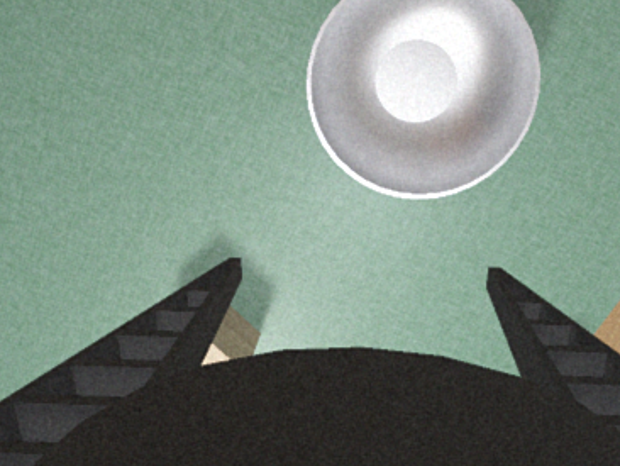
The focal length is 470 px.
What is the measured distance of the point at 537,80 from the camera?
1.077ft

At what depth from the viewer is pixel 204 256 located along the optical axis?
494mm

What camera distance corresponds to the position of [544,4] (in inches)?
13.97

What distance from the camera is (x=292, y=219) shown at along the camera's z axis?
0.465m

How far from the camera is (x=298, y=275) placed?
1.606ft

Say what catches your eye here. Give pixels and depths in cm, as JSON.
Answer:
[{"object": "bowl", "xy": [422, 80], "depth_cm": 39.0}]

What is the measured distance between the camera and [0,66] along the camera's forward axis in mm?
439

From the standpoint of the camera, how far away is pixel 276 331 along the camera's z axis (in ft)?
1.708

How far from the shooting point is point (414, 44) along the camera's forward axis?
1.244 feet
